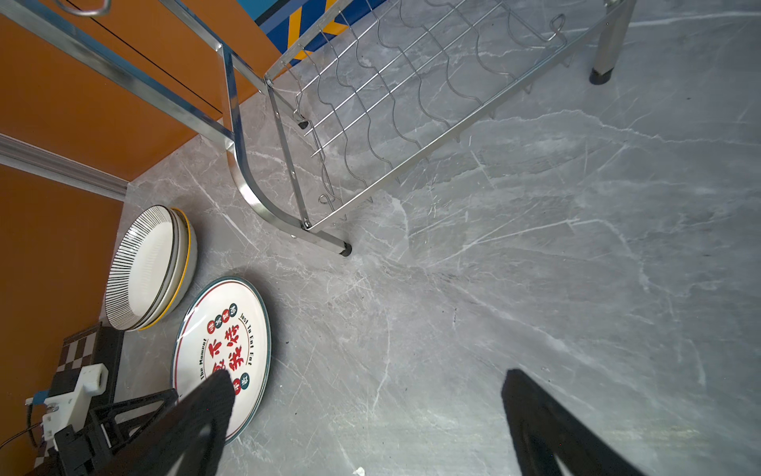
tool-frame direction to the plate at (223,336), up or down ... down
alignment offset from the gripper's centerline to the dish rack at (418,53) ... 6.1 cm right, then 13.0 cm up
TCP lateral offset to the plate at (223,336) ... 22.0 cm left
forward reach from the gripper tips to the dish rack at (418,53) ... 37.6 cm
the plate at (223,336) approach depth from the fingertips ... 22.2 cm
